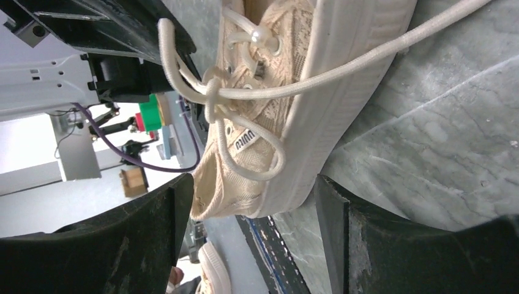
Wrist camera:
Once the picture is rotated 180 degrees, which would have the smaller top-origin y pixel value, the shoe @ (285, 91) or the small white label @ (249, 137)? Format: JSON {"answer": "the small white label"}
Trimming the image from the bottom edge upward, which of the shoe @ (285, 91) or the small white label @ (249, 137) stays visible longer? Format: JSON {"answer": "the shoe"}
